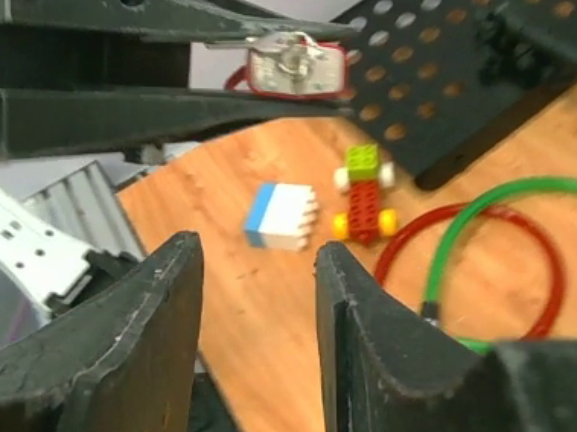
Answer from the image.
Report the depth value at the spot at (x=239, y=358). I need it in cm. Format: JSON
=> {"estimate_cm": 63.3}
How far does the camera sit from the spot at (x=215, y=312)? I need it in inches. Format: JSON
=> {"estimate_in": 26.0}
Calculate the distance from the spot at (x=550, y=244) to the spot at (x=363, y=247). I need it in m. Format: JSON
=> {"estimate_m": 0.179}
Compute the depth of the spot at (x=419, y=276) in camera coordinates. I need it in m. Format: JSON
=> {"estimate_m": 0.640}
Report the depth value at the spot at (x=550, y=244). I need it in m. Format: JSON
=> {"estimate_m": 0.618}
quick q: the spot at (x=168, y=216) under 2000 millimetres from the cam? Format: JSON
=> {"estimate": true}
